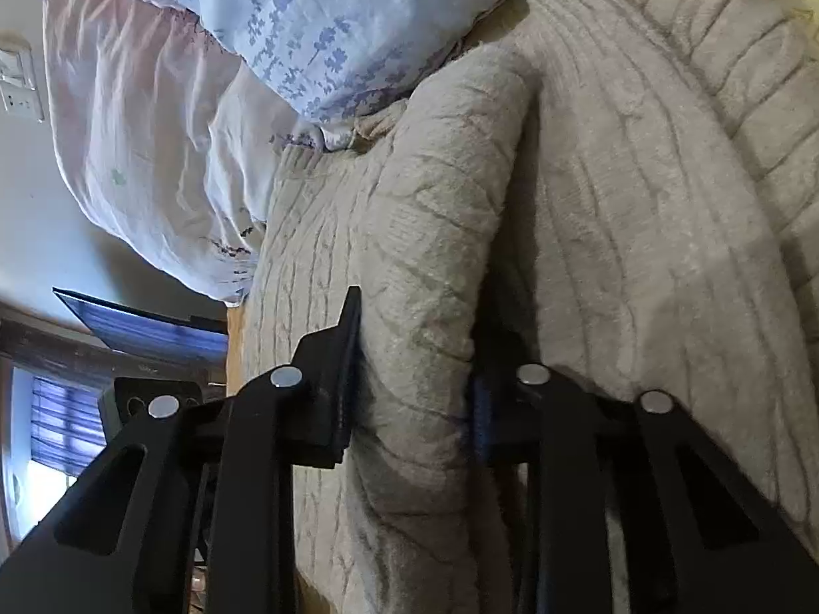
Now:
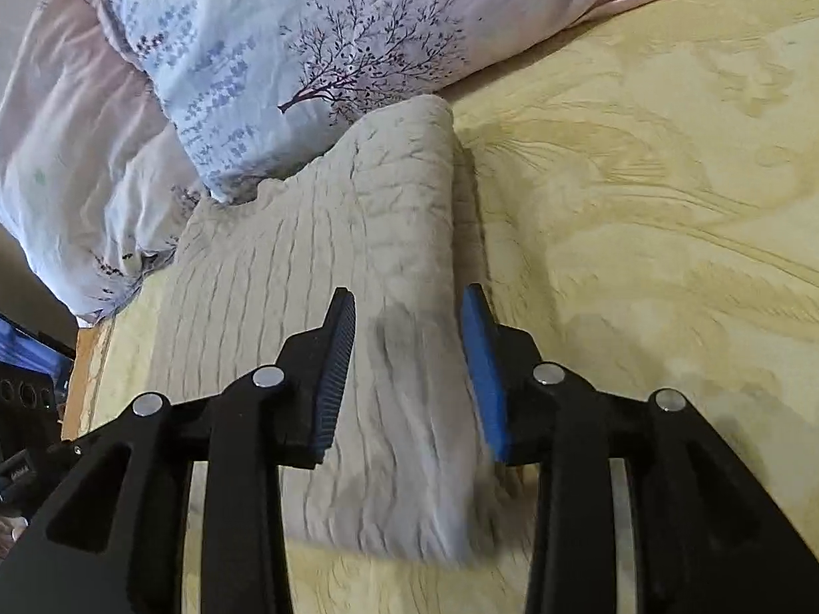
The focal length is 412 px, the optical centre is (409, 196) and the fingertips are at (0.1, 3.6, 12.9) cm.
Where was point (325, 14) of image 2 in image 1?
out of view
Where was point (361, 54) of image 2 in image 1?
out of view
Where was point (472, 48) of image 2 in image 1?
out of view
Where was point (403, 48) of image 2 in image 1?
out of view
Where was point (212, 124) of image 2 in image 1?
[287, 37]
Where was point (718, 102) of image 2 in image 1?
out of view
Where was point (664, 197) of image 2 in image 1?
out of view
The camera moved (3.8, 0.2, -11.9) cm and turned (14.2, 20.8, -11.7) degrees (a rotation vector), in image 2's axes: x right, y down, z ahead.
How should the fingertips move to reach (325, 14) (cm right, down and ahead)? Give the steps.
In image 1: out of view, so can't triangulate
Depth by eye ≈ 23.2 cm
Right of the camera ≈ -5.2 cm
Down from the camera ≈ -11.2 cm
Offset = (right, down, depth) - fingertips = (-5.2, -11.2, 23.2) - (0.1, 3.6, 12.9) = (-5.3, -14.8, 10.3) cm
Between the fingers? no
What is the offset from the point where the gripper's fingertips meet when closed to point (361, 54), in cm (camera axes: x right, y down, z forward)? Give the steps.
In image 1: out of view, so can't triangulate
Depth by eye ≈ 24.4 cm
Right of the camera ≈ -3.0 cm
Down from the camera ≈ -8.8 cm
Offset = (right, down, depth) - fingertips = (-3.0, -8.8, 24.4) - (0.1, 3.6, 12.9) = (-3.1, -12.4, 11.5) cm
Between the fingers? no
